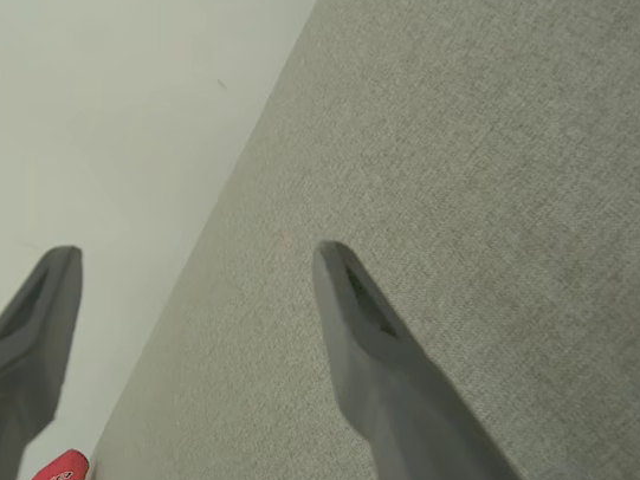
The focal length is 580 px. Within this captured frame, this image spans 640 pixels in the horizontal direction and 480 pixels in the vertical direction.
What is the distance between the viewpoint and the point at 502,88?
0.21 metres

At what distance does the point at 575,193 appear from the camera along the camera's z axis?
0.17 metres

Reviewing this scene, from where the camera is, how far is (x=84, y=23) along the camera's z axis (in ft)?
1.74

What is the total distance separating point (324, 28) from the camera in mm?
371

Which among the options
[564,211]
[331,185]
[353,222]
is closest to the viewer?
[564,211]

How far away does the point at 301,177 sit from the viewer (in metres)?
0.32

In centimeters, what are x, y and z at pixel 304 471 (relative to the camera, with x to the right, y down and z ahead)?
(-0.6, 9.6, 24.1)

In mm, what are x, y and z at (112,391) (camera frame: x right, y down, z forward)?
(-299, 222, 807)

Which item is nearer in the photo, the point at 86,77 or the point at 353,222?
the point at 353,222

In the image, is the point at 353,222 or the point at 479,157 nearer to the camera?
the point at 479,157

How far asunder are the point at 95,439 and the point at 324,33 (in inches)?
29.19

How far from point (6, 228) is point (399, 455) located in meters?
0.67

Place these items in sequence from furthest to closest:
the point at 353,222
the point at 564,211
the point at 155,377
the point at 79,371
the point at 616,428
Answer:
the point at 79,371
the point at 155,377
the point at 353,222
the point at 564,211
the point at 616,428

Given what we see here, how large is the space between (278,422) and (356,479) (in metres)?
0.06

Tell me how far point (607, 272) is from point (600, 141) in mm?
37

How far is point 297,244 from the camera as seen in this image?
29.8cm

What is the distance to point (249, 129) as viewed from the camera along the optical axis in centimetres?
63.0

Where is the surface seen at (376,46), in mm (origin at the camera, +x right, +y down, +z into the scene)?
(27, -94, 290)

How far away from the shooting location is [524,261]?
7.15 inches

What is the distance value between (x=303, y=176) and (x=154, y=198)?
1.242ft

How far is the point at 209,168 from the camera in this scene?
0.65m

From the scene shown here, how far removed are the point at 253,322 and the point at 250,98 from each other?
35.4 cm

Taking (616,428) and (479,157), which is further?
(479,157)
